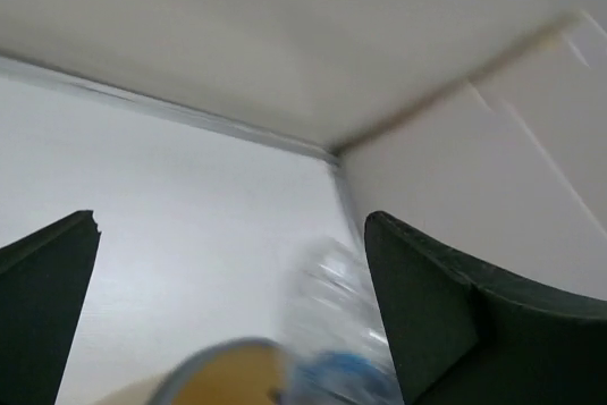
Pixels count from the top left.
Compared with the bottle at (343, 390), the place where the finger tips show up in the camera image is higher.
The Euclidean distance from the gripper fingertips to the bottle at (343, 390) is 17.2 centimetres.
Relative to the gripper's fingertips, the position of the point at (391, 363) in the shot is lower.
